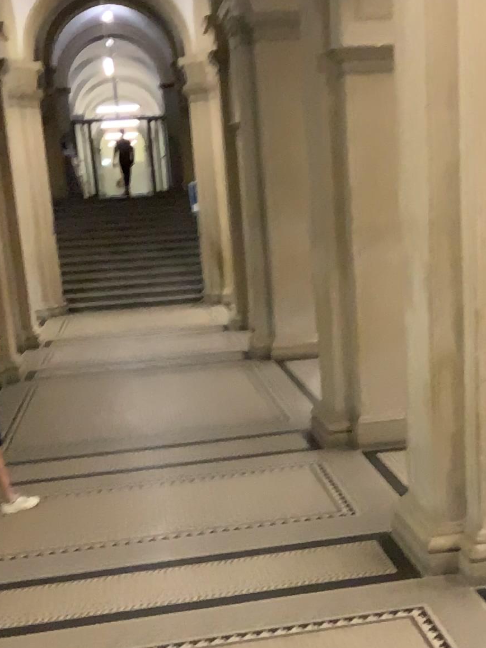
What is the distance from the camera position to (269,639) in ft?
14.2

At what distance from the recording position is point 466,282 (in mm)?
4624

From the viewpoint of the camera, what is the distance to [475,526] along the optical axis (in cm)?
484

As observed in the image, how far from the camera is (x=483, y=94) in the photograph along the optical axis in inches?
177

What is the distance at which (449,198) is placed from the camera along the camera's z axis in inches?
184

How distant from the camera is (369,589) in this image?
4.81 m

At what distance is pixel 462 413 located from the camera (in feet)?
15.6

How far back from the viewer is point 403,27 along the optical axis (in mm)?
4786

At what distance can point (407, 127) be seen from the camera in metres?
4.81
